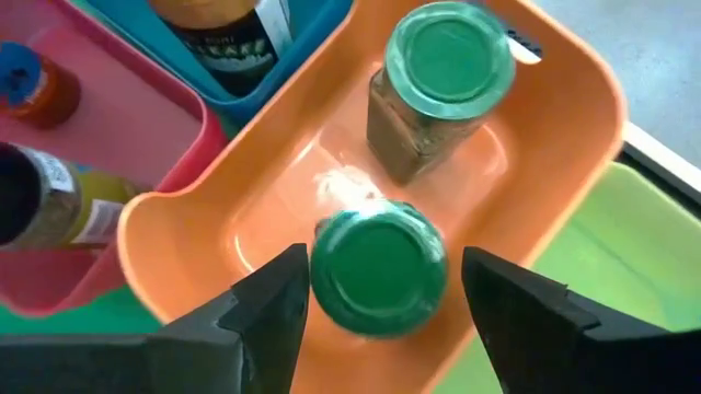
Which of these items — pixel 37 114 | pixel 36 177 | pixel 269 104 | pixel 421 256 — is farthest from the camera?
pixel 37 114

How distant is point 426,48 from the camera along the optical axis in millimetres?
122

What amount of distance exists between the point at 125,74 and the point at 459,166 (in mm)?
230

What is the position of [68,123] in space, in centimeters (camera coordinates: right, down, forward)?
(-19.2, -5.1, 23.8)

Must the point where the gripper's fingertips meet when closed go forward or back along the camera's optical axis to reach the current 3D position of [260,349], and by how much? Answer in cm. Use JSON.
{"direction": "back", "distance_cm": 4.6}

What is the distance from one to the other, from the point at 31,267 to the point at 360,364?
0.179 metres

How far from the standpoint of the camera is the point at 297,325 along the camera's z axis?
0.287 feet

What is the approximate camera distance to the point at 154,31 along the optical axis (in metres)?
0.246

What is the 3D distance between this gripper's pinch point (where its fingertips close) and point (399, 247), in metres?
0.005

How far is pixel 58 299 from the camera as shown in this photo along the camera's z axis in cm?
17.3

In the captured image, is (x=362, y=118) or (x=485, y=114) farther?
(x=362, y=118)

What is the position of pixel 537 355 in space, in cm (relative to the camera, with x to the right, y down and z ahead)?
(3.6, 3.1, 7.1)

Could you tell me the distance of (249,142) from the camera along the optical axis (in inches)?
7.41

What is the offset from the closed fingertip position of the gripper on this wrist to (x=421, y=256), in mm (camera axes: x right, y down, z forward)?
(10, -1, 2)

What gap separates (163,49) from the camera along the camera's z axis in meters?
0.245

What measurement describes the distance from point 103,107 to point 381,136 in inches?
7.60

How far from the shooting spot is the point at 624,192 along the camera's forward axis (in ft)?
0.582

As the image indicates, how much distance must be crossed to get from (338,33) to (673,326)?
250 millimetres

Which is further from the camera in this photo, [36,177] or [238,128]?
[238,128]

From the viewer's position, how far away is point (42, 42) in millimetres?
246

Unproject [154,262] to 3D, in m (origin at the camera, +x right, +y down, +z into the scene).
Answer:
(-0.087, 0.027, 0.156)

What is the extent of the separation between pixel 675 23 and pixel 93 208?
1.239 ft

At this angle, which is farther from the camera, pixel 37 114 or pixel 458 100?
pixel 37 114

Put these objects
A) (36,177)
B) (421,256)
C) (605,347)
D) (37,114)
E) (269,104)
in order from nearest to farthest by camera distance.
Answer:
1. (605,347)
2. (421,256)
3. (36,177)
4. (269,104)
5. (37,114)

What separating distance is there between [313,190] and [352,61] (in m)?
0.082

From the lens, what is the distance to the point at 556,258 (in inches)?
8.47

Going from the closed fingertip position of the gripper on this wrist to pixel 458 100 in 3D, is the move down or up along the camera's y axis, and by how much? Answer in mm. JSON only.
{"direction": "up", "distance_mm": 52}
